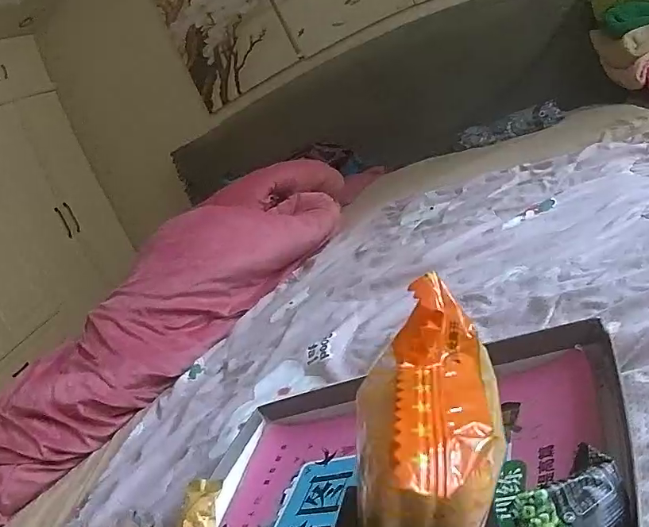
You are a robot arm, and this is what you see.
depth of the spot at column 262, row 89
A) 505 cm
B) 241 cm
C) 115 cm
B
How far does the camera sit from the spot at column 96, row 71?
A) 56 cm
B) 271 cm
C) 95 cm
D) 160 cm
B
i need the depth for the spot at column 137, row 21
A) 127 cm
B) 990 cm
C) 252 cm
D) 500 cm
C
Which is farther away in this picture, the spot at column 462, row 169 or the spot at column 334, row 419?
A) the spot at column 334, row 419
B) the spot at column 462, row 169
B
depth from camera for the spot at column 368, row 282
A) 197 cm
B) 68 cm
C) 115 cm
B
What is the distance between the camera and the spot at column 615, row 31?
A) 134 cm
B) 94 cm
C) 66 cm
A
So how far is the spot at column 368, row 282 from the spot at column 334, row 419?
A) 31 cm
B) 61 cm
A
